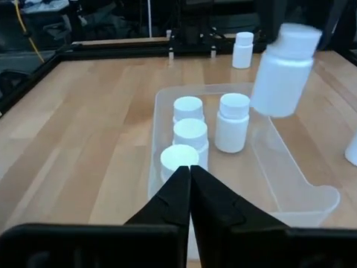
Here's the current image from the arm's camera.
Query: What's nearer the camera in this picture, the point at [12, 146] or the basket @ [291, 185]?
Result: That would be the basket @ [291, 185].
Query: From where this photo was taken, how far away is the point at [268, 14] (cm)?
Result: It's about 19.5 cm away.
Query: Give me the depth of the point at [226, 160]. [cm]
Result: Looks like 32.7 cm.
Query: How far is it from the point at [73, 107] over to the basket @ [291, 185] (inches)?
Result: My estimate is 15.2 in.
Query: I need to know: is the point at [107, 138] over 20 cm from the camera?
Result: Yep
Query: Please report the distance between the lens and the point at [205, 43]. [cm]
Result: The depth is 63.2 cm.
